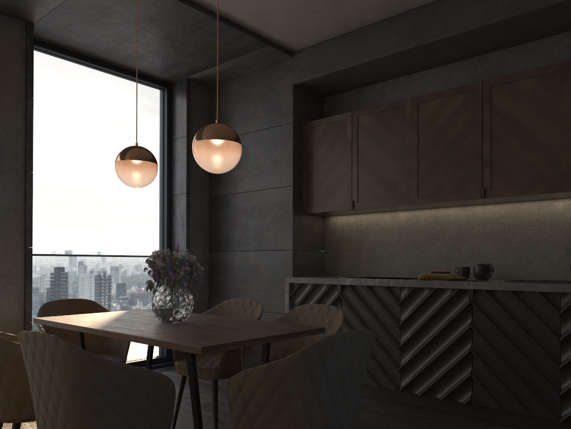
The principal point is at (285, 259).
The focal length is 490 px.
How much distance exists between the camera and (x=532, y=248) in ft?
12.2

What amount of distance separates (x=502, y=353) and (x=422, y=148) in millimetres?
1674

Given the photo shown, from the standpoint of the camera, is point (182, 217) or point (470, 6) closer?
point (470, 6)

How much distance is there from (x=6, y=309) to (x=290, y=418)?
9.97ft

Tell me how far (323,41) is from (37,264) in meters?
3.19

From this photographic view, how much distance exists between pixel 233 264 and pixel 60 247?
1649mm

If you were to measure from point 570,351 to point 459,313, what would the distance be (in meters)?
0.71

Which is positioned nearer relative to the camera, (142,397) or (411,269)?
(142,397)

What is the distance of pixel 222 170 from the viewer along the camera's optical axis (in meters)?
2.35

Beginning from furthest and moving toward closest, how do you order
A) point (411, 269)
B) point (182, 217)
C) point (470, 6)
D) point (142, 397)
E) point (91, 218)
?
point (182, 217), point (91, 218), point (411, 269), point (470, 6), point (142, 397)

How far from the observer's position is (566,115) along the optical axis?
10.7ft

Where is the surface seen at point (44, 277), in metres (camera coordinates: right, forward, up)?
(-2.11, 4.32, -0.16)

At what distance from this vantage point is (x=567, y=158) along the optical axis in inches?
128

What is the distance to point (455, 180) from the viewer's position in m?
3.74

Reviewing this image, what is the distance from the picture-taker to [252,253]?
4.95 metres

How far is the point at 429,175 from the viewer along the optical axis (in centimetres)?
388

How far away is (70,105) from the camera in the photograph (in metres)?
4.50

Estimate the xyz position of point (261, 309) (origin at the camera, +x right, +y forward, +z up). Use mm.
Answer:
(-159, 3230, -324)

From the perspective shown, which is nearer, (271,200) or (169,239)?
(271,200)

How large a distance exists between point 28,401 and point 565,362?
2.98m

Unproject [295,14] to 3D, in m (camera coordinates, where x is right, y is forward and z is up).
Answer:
(0.08, 3.91, 1.95)

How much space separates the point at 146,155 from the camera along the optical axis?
2.77 m

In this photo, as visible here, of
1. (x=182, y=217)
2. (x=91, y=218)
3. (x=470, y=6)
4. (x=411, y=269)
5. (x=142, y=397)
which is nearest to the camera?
(x=142, y=397)
